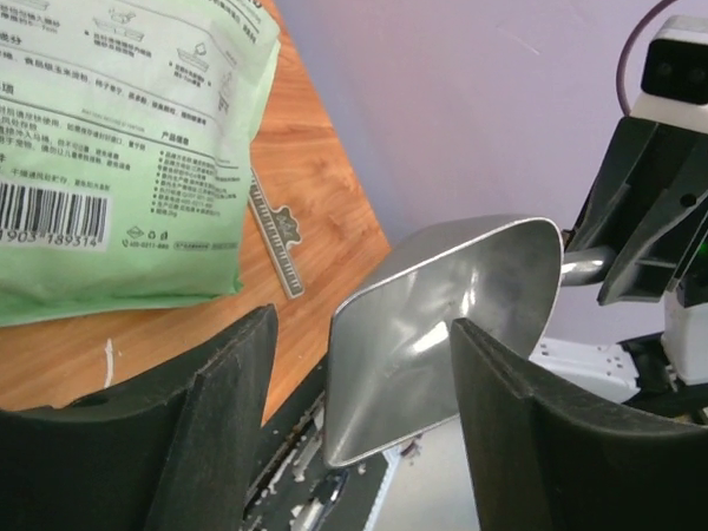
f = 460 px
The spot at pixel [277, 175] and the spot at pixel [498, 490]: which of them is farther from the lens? the spot at pixel [277, 175]
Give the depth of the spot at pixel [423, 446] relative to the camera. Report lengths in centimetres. 61.8 cm
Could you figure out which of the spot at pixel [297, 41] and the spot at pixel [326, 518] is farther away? the spot at pixel [297, 41]
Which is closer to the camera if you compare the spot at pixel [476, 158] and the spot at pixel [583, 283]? the spot at pixel [583, 283]
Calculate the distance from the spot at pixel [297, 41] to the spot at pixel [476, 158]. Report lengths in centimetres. 37.2 cm
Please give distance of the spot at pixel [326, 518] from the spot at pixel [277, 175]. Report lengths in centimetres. 37.2 cm
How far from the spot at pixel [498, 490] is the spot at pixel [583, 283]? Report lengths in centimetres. 18.7 cm
